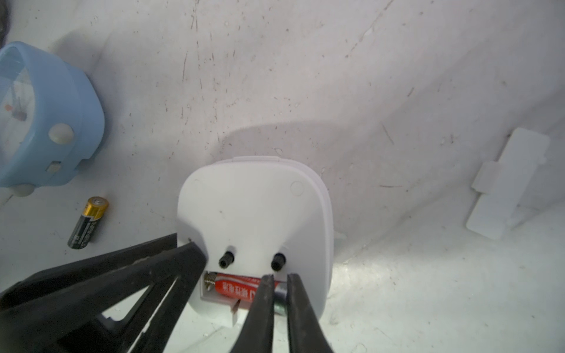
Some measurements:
gripper-closest of the spring and the blue clock: The spring.
alignment offset from the tool axis to the red battery at (234, 289): 25 mm to the left and 16 mm down.
closer to fingertips, the white alarm vs the black-and-gold battery at (88, 223): The white alarm.
gripper aim correction toward the white cover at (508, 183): 126 mm to the right and 34 mm up.
approach-axis distance from the jaw tips to the white cover: 34 mm.
